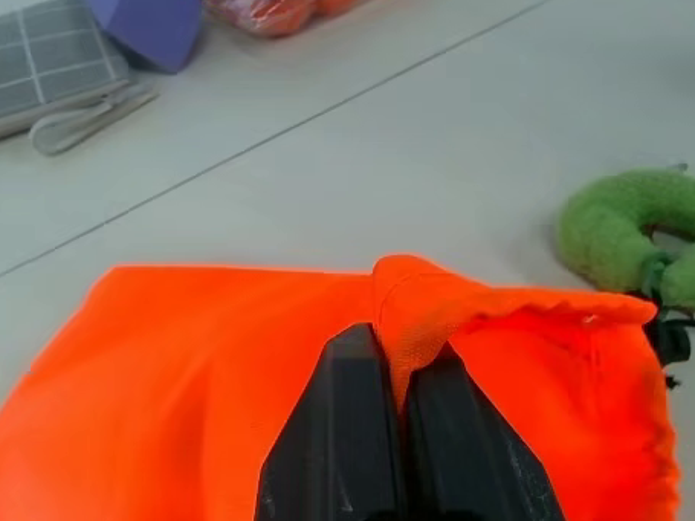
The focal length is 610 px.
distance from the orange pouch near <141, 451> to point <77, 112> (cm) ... 22.7
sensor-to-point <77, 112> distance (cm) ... 31.9
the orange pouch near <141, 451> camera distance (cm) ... 15.7
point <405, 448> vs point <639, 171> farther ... point <639, 171>
